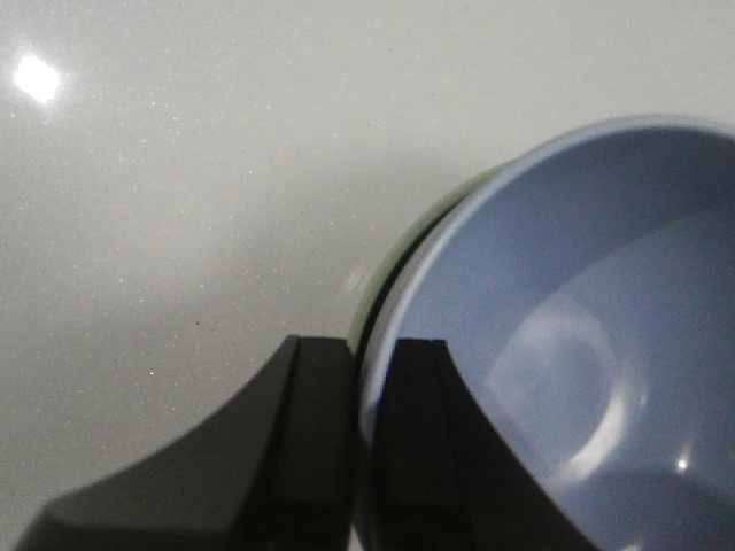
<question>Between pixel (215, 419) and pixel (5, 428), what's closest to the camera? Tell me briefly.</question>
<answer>Pixel (215, 419) is closer to the camera.</answer>
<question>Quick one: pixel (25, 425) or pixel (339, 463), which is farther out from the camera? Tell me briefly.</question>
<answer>The more distant is pixel (25, 425).</answer>
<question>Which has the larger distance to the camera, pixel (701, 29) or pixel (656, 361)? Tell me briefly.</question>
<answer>Pixel (701, 29) is further away.</answer>
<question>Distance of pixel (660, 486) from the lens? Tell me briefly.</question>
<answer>16.7cm or so.</answer>
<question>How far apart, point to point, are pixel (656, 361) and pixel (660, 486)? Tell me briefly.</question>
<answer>Around 3.6cm.</answer>
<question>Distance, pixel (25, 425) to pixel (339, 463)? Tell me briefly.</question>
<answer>The distance is about 14.8cm.</answer>
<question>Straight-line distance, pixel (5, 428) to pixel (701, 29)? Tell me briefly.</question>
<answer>Straight line: 27.9cm.</answer>
